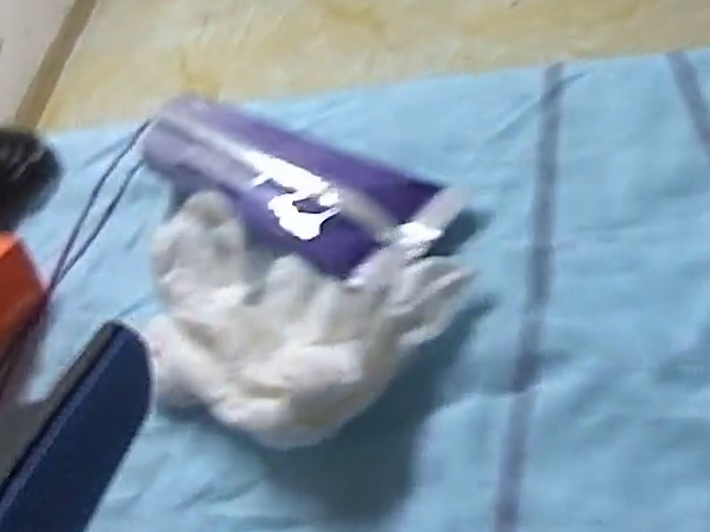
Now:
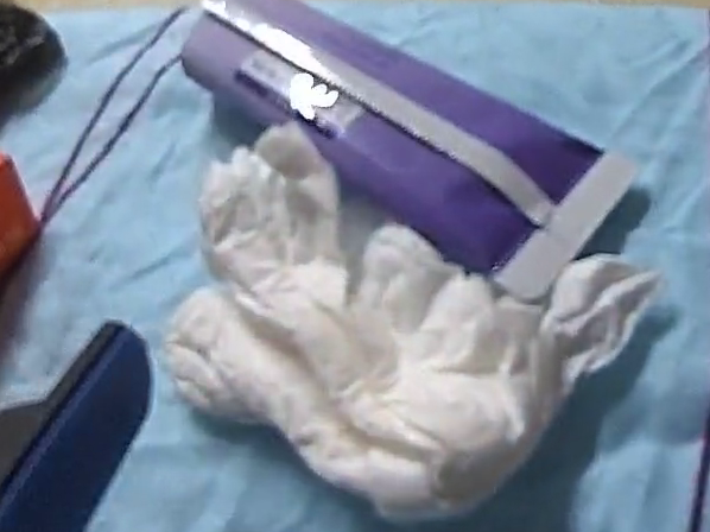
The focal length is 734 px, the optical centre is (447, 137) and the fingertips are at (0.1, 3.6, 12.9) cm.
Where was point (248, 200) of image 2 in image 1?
[183, 246]
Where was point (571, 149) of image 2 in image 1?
[415, 186]
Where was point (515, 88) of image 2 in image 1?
[389, 149]
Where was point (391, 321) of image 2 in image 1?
[277, 317]
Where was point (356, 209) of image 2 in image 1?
[262, 249]
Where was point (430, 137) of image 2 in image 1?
[311, 190]
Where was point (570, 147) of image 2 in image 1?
[415, 186]
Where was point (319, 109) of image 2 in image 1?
[235, 181]
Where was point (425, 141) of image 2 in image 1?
[307, 194]
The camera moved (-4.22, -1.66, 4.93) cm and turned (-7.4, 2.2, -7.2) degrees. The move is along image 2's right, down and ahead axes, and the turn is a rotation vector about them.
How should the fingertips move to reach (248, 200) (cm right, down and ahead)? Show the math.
Match in image 1: (183, 246)
Lens distortion: too large to triangulate
Estimated depth: about 13.8 cm
Right of the camera = (x - centre x) * depth / focal length = (248 - 447) * 13.8 / 734 = -3.7 cm
Down from the camera = (y - centre y) * depth / focal length = (200 - 137) * 13.8 / 734 = 1.2 cm
From the fingertips = (right, down, depth) - fingertips = (-3.7, 1.2, 13.8) - (0.1, 3.6, 12.9) = (-3.8, -2.4, 0.9) cm
Between the fingers? no
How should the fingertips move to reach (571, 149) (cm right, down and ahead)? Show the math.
Match in image 1: (415, 186)
Lens distortion: small
With the camera's turn undone = (415, 186) rotated by (7.4, -2.2, 7.2) degrees = (387, 85)
Shift in x = 387 - 571 = -184 px
Pixels from centre = 387 - 447 = -60 px
Depth = (focal length * move right - pixels from centre * move ahead) / shift = (734 * (-4.22) - (-60) * 4.93) / (-184) = (-3097.48 - (-295.8)) / (-184) = -2801.68 / (-184) = 15.2 cm
Right of the camera = (x - centre x) * depth / focal length = (571 - 447) * 15.2 / 734 = 2.6 cm
Down from the camera = (y - centre y) * depth / focal length = (149 - 137) * 15.2 / 734 = 0.2 cm
From the fingertips = (right, down, depth) - fingertips = (2.6, 0.2, 15.2) - (0.1, 3.6, 12.9) = (2.5, -3.4, 2.3) cm
Between the fingers? no
